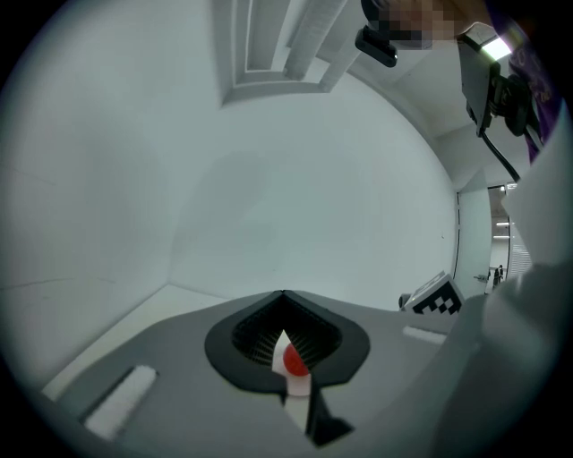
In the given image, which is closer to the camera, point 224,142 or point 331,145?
point 224,142

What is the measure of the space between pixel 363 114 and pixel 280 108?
58.3 cm

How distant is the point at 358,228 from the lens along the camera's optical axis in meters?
0.633

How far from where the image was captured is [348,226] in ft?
2.024

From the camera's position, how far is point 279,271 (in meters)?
0.523

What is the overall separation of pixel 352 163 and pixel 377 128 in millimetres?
440

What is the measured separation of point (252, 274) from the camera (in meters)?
0.494

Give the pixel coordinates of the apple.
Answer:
[293, 360]

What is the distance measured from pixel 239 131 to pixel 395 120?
1.207 metres

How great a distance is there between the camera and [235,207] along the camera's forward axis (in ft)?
1.597

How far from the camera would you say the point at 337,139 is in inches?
24.35

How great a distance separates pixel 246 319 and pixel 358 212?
2.292 feet

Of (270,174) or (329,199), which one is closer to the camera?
(270,174)

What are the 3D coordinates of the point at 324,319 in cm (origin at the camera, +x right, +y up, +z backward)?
(2.1, -5.1, -6.4)

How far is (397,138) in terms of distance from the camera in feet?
2.475

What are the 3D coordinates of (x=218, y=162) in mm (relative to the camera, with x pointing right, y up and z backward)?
(-269, 260, -471)

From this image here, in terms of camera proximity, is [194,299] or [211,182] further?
[211,182]

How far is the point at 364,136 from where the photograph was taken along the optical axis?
2.196 feet
